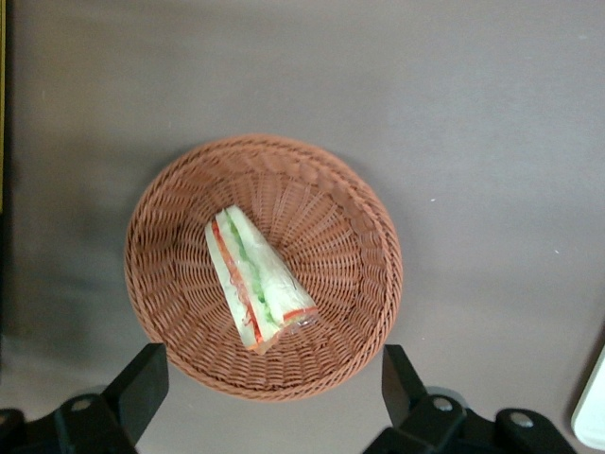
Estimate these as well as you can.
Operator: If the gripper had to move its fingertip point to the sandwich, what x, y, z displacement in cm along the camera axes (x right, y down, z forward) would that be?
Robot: (-3.0, -0.5, 17.2)
